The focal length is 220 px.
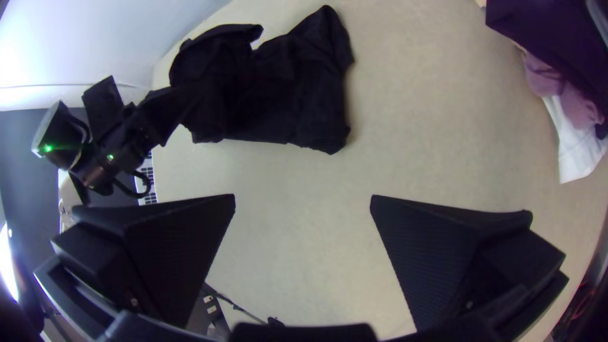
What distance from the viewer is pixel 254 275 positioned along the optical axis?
0.391 m

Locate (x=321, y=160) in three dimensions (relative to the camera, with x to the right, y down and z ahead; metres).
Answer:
(0.023, 0.021, 0.293)

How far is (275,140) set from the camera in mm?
310

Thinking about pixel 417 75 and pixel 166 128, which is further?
pixel 417 75

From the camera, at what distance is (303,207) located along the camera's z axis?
31.3 cm

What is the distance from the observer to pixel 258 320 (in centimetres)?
40.7

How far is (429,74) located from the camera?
20.9 centimetres

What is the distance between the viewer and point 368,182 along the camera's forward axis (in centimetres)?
25.8

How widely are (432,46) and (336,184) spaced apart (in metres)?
0.213

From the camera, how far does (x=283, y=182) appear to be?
0.332 m

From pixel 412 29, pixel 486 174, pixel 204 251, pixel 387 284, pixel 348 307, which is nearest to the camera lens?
pixel 204 251

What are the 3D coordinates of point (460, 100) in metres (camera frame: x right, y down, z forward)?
(0.171, -0.049, 0.191)

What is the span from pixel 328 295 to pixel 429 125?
0.298 m

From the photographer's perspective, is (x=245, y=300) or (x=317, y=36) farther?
(x=245, y=300)

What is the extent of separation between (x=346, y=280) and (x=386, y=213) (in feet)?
0.849

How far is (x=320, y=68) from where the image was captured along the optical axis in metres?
0.265

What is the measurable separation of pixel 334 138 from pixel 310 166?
0.068m
